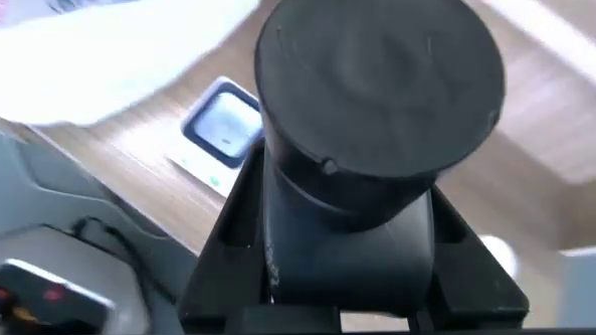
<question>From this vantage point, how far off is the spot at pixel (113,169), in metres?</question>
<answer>0.389 m</answer>
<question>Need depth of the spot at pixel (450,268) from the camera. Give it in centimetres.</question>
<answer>7.9 cm</answer>
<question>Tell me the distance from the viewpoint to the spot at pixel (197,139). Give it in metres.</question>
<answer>0.381 m</answer>
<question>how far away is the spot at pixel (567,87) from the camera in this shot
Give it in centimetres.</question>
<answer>47.4 cm</answer>
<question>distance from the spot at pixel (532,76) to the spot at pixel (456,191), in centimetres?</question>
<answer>20.8 cm</answer>
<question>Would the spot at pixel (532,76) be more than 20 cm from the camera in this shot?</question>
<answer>yes</answer>
